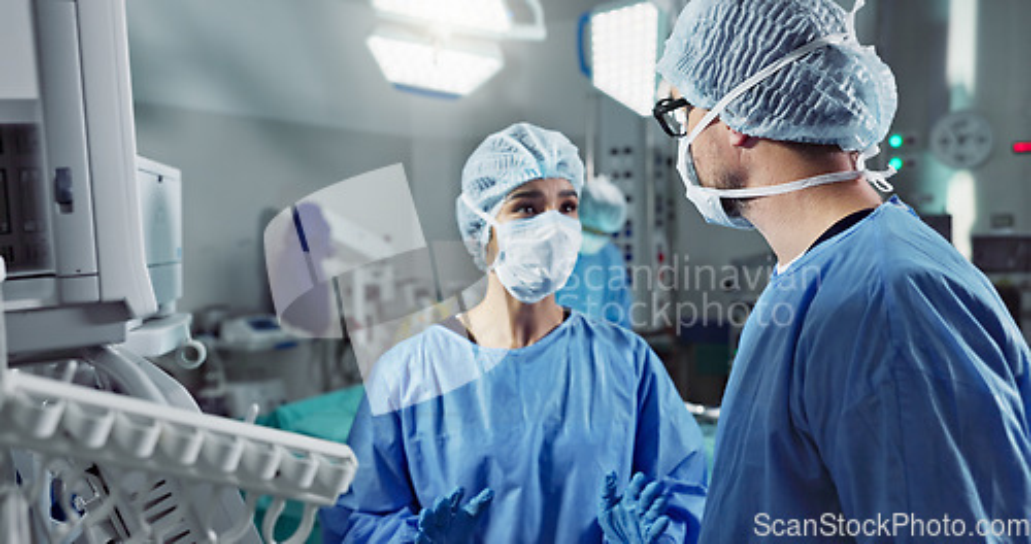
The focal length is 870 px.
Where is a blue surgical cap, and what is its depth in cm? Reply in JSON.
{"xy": [510, 174], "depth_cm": 141.2}
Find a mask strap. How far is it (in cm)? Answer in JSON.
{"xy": [761, 77], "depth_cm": 103.6}
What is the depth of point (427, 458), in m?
1.286
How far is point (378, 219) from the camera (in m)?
1.493
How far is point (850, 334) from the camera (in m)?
0.898
